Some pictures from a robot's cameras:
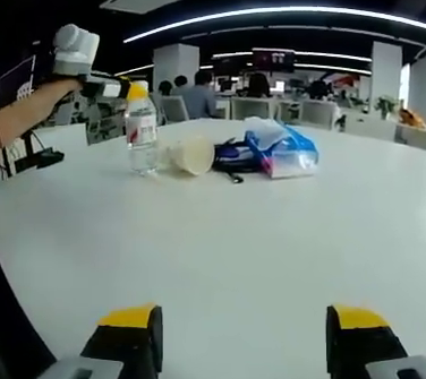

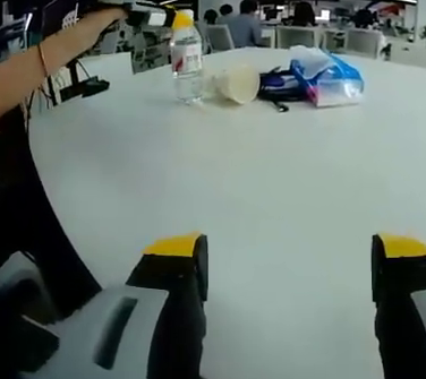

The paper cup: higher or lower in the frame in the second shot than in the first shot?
higher
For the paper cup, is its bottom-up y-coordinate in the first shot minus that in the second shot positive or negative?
negative
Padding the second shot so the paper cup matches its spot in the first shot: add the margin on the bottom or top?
top
